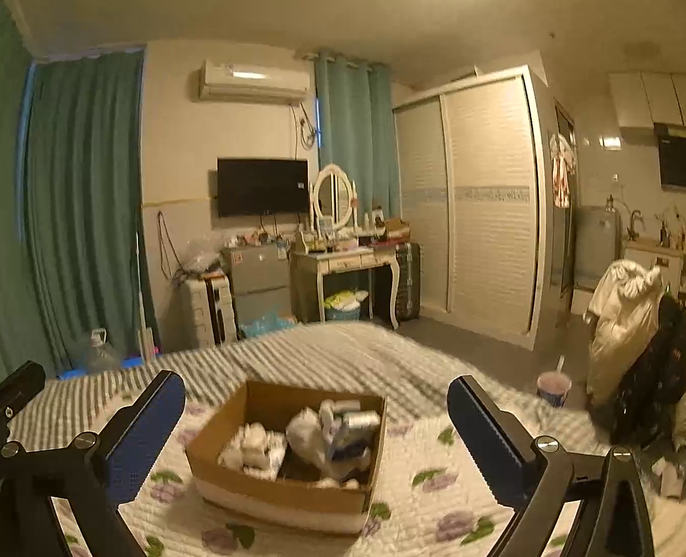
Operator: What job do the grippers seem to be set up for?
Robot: Probably handling items in a box
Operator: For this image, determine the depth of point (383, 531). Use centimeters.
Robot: 29.0 centimeters
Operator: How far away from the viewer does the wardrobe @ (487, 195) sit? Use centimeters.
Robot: 218.5 centimeters
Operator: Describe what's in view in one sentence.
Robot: A two-gripper view of a lived-in bedroom, with an open box of white items on a bed and a vanity, TV and wardrobe behind it.
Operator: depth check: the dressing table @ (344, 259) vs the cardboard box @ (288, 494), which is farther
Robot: the dressing table
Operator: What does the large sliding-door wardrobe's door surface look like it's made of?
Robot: It looks like white-painted slatted wood or a similar panel.
